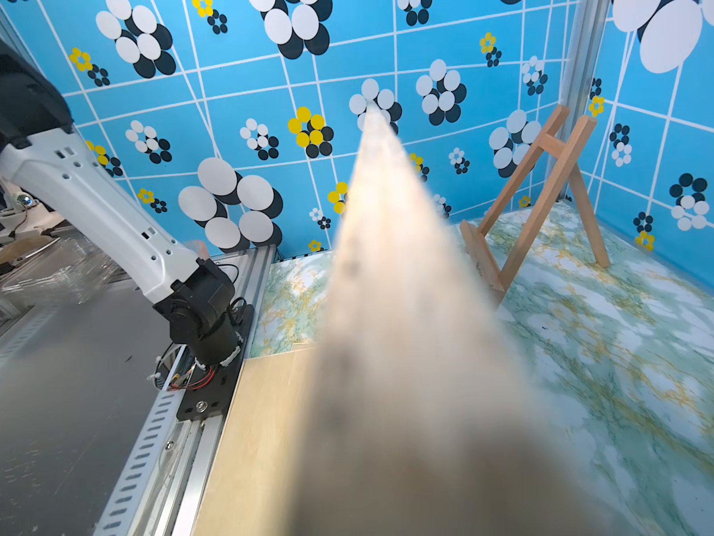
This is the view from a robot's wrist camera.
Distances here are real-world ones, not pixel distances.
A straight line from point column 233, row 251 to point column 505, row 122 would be 68.0 cm long.
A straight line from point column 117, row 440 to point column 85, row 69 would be 56.9 cm long.
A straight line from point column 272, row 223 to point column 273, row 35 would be 34.0 cm long.
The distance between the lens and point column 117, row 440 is 40.0 cm.
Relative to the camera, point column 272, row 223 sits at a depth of 70.5 cm.
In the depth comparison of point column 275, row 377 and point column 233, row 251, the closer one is point column 275, row 377.
